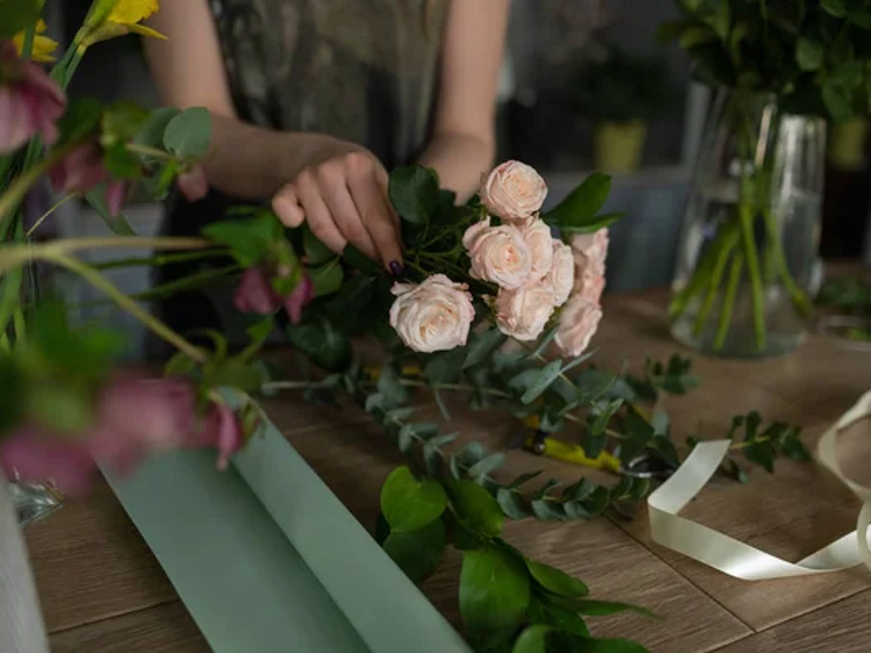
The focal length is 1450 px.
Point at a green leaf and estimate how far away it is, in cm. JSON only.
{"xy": [600, 607], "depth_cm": 80.2}
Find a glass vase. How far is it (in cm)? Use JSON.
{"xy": [752, 231], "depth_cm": 129.1}
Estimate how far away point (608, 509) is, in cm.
97.8
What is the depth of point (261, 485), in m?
0.936
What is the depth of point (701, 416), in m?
1.139
